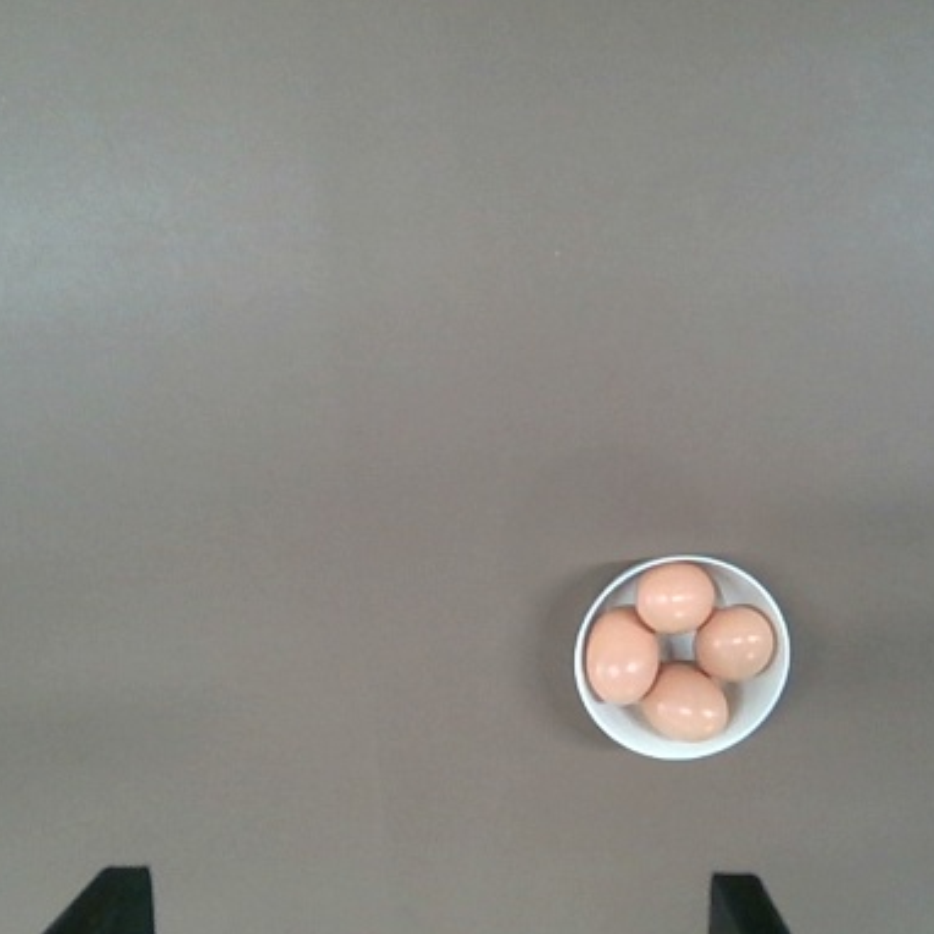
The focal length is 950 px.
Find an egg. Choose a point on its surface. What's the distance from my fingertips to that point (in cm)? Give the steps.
Where the fingertips would meet: at (439, 893), depth ≈ 16.4 cm
Egg: at (624, 649), depth ≈ 51.7 cm
Ahead = object depth - fingertip depth = 51.7 - 16.4 = 35.3 cm
Right of the fingertips ≈ 7.8 cm
Down from the fingertips ≈ -0.5 cm
Distance = √(ahead² + right² + down²) = √(35.3² + 7.8² + (-0.5)²) = 36.2 cm
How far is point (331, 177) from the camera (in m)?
0.506
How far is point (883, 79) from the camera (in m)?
0.494
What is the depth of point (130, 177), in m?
0.506
